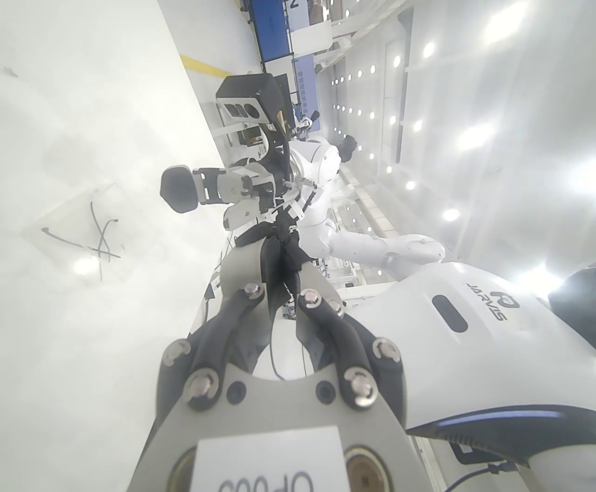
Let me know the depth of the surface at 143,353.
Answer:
311 millimeters
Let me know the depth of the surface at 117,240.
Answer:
301 millimeters
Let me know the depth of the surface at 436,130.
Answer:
4184 millimeters
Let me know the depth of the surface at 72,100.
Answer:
273 millimeters
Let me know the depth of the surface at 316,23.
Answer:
4504 millimeters
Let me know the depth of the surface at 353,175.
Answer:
6341 millimeters
